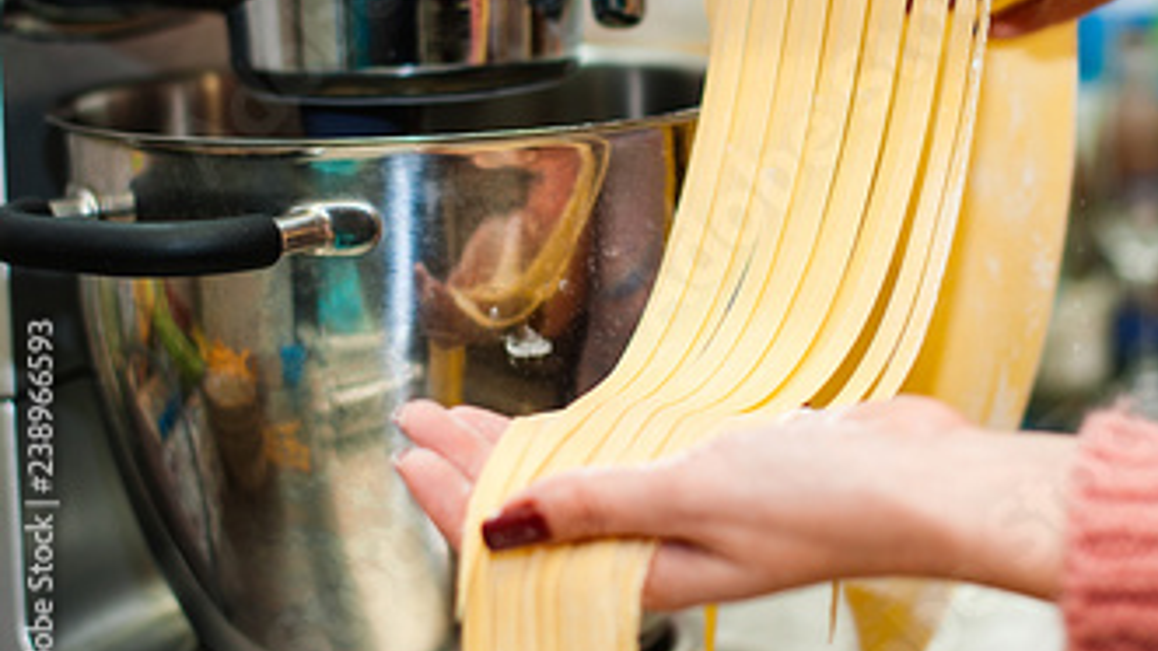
Q: Not the length, the width: how wide is the stainless steel mixing bowl? Answer in centimetres.
A: I'd estimate 23.0cm.
